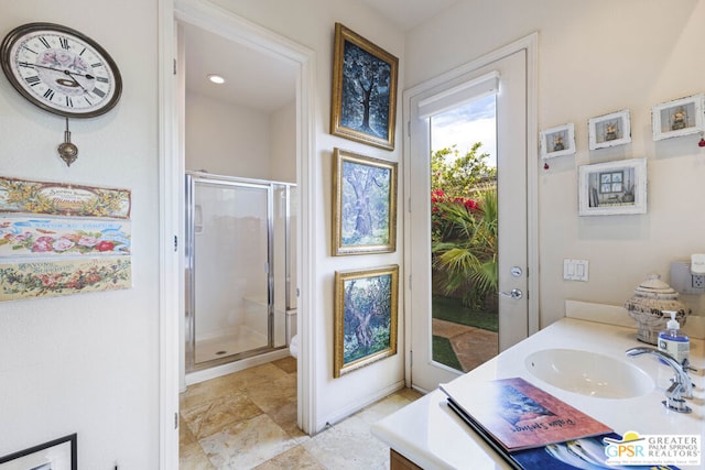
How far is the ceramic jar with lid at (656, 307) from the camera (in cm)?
126.2
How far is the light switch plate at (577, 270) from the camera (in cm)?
165.0
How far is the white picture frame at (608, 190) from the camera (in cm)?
150.8
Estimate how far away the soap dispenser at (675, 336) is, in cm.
97.6
